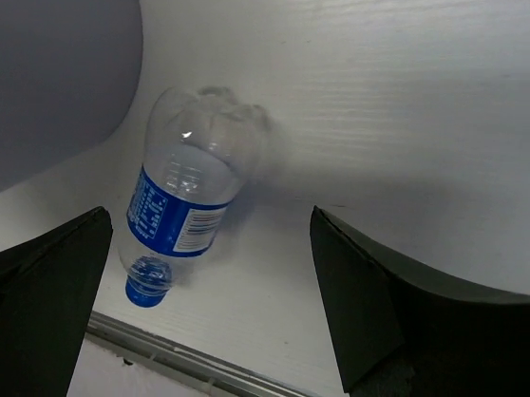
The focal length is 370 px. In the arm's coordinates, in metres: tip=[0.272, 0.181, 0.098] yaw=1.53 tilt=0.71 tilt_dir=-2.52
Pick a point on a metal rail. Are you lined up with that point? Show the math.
Metal rail: at (207, 370)
Spot straight below the gripper: (281, 160)
Error right in the picture ≈ -0.055 m
Error up in the picture ≈ -0.197 m
Picture right, in the arm's axes = (cos(yaw), sin(yaw)) = (cos(1.53), sin(1.53)) = (0.041, 0.999)
Picture up, in the arm's axes = (-sin(yaw), cos(yaw)) = (-0.999, 0.041)
Move = error right × picture right + error up × picture up = -0.055 × (0.041, 0.999) + (-0.197) × (-0.999, 0.041) = (0.195, -0.063) m
New position = tip + move = (0.272, 0.181) + (0.195, -0.063) = (0.467, 0.118) m
Distance to move = √(0.195² + (-0.063)²) = 0.205 m
Lined up (within 0.02 m)? 0.205 ≥ 0.02, so no
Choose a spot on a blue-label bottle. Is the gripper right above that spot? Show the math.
Blue-label bottle: at (181, 197)
Spot straight below the gripper: (281, 160)
Error right in the picture ≈ -0.033 m
Error up in the picture ≈ -0.008 m
Picture right, in the arm's axes = (cos(yaw), sin(yaw)) = (cos(1.53), sin(1.53)) = (0.041, 0.999)
Picture up, in the arm's axes = (-sin(yaw), cos(yaw)) = (-0.999, 0.041)
Move = error right × picture right + error up × picture up = -0.033 × (0.041, 0.999) + (-0.008) × (-0.999, 0.041) = (0.007, -0.033) m
New position = tip + move = (0.272, 0.181) + (0.007, -0.033) = (0.279, 0.148) m
Distance to move = √(0.007² + (-0.033)²) = 0.034 m
Lined up (within 0.02 m)? 0.034 ≥ 0.02, so no
